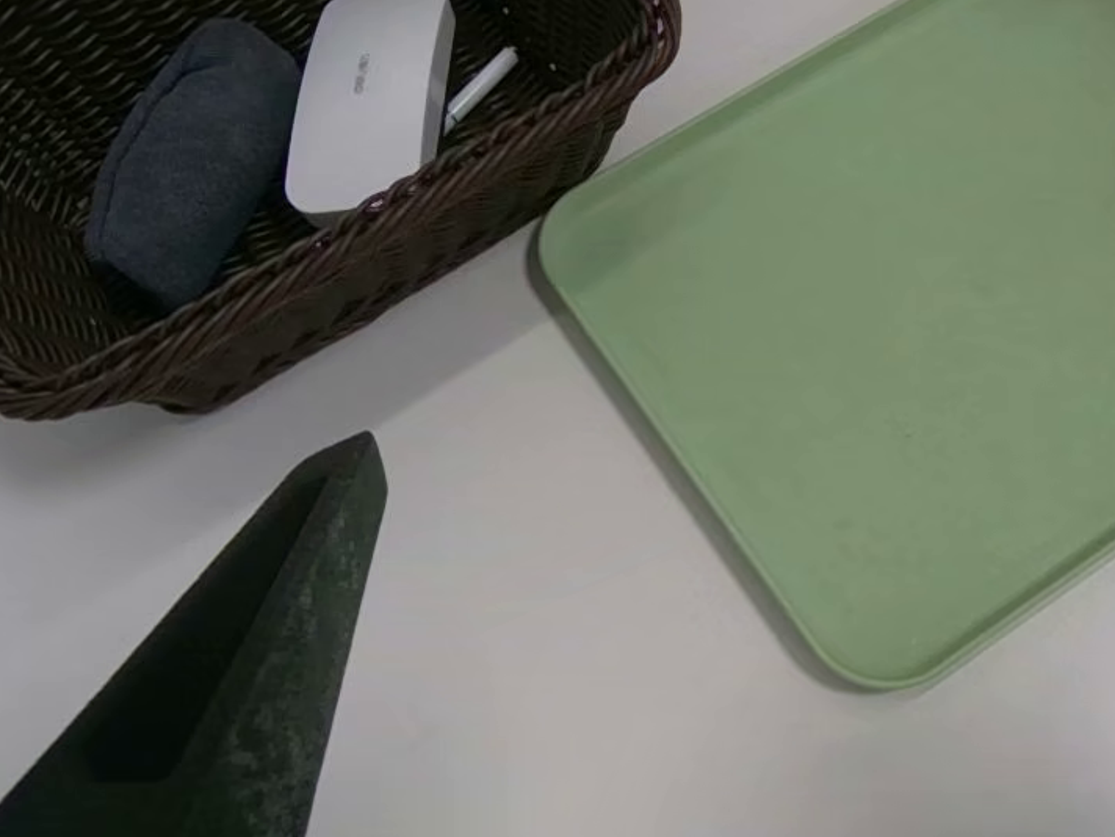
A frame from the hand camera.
1. Sanity check: how long is the grey cloth really, in cm? Tell me briefly.
Judging from the image, the grey cloth is about 12.5 cm long.
